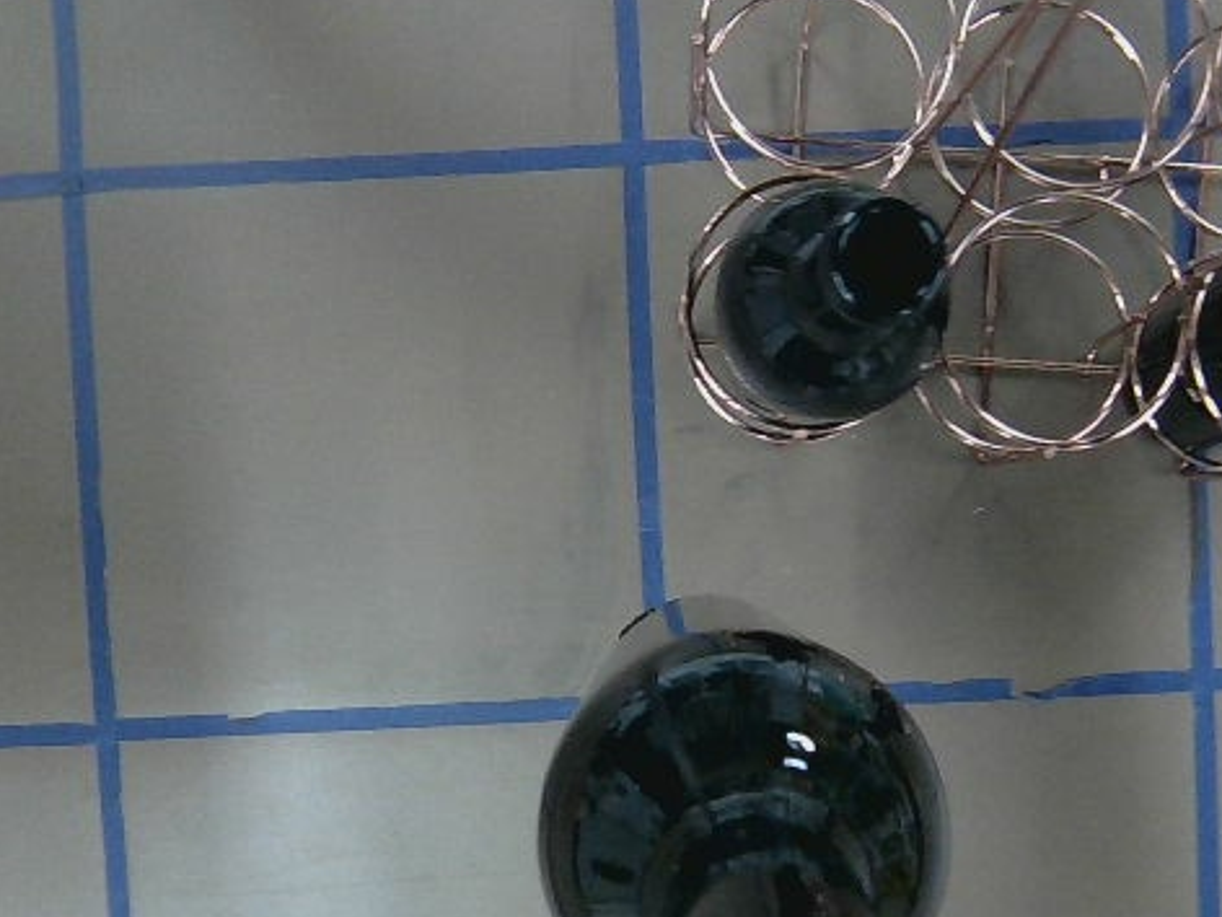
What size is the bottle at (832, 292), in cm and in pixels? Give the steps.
True size ≈ 6.9 cm
Edge pixels: (832, 182), (832, 418)
Size in pixels = 418 − 182 = 236 px
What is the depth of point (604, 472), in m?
0.520
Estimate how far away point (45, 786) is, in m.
0.527
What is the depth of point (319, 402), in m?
0.518
